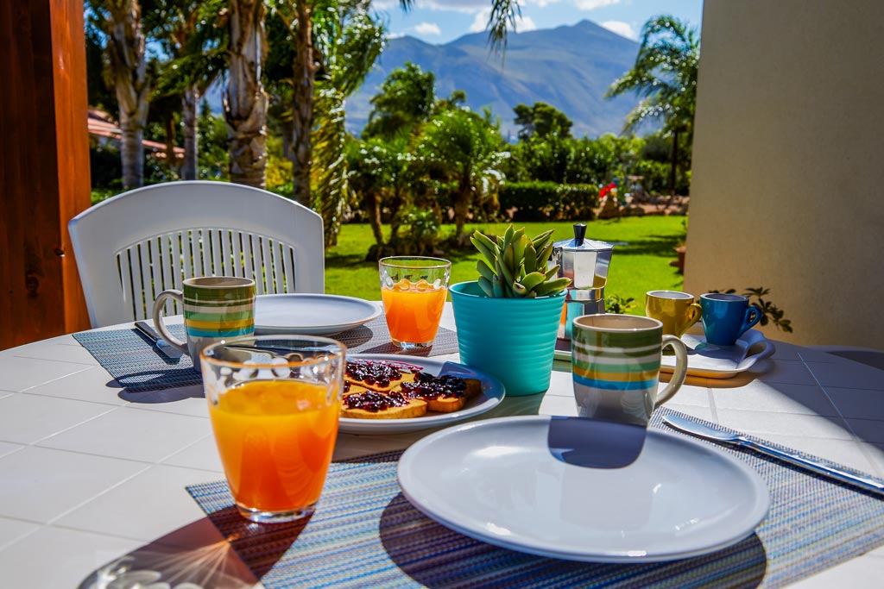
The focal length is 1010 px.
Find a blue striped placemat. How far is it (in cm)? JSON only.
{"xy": [179, 372], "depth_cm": 103.7}
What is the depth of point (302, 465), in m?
0.723
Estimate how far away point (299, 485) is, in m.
0.725
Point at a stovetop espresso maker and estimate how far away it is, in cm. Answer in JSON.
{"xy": [582, 275], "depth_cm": 109.7}
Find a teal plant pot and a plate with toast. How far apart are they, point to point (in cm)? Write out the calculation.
Teal plant pot: at (508, 335), depth ≈ 96.2 cm
Plate with toast: at (413, 393), depth ≈ 90.0 cm
Difference in the image plane ≈ 10.1 cm
Depth difference = 96.2 − 90.0 = 6.2 cm
Total distance = √(difference in the image plane² + depth difference²) = √(10.1² + 6.2²) = 11.9 cm
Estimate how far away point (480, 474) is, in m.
0.764
